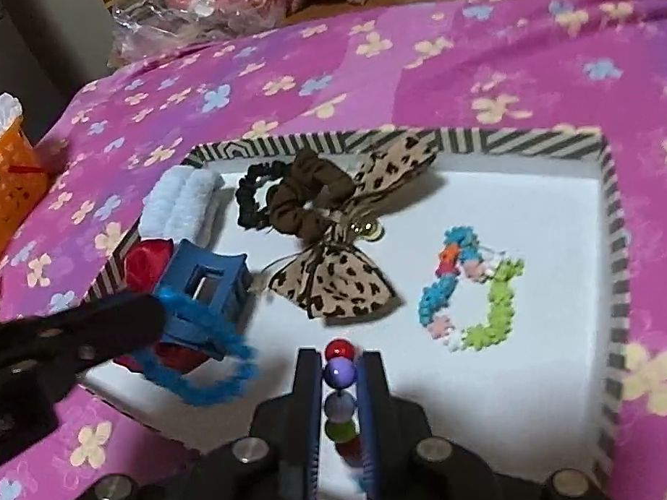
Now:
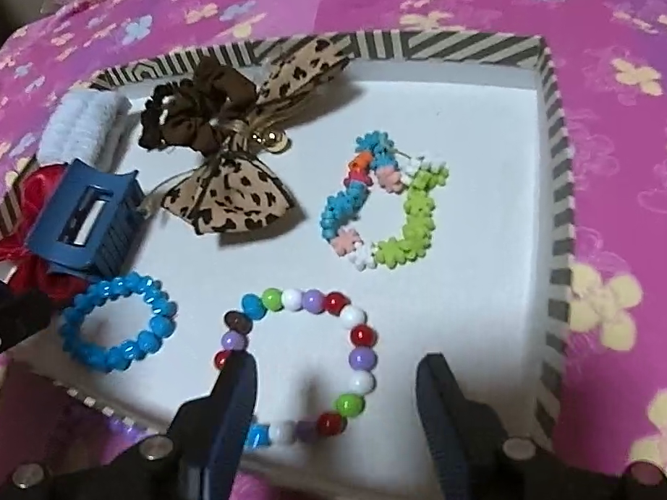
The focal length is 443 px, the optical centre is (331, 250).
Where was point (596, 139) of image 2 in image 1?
[648, 225]
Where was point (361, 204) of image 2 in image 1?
[450, 292]
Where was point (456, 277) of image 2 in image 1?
[531, 357]
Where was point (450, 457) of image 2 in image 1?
on the gripper
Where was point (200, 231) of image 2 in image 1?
[312, 315]
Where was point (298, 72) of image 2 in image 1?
[390, 167]
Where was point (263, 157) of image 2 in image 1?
[361, 246]
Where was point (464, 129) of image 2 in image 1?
[536, 221]
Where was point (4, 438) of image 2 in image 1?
hidden
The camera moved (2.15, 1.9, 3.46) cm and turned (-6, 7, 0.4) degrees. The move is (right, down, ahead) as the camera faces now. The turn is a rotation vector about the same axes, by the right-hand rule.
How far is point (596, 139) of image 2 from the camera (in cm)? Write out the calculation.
In image 1: (648, 225)
Lens distortion: too large to triangulate
Depth by eye ≈ 19.7 cm
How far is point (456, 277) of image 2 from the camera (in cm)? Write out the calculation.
In image 1: (531, 357)
Lens distortion: too large to triangulate
Depth by eye ≈ 17.4 cm
